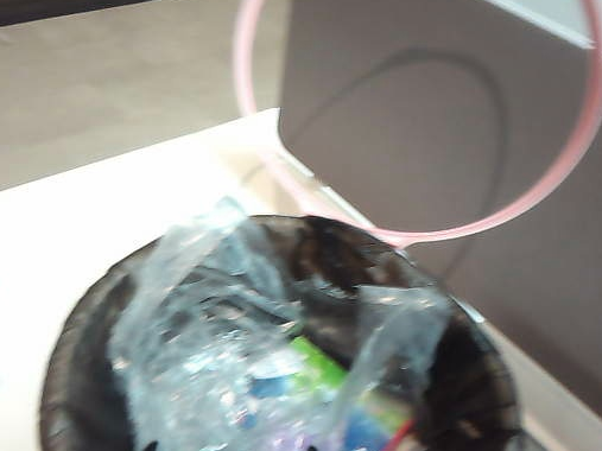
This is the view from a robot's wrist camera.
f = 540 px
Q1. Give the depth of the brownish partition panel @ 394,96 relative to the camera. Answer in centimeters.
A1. approx. 62.9 cm

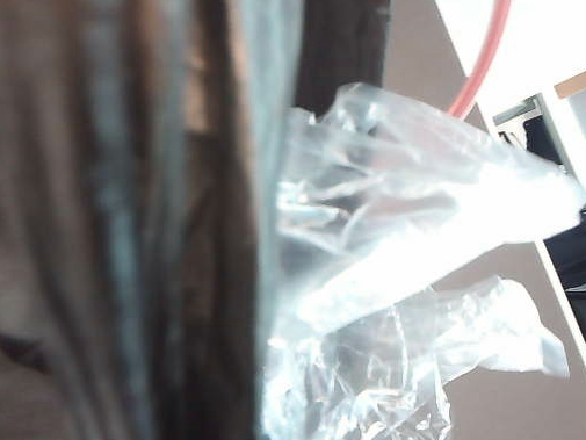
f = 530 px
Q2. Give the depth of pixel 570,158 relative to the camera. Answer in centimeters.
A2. approx. 313.2 cm

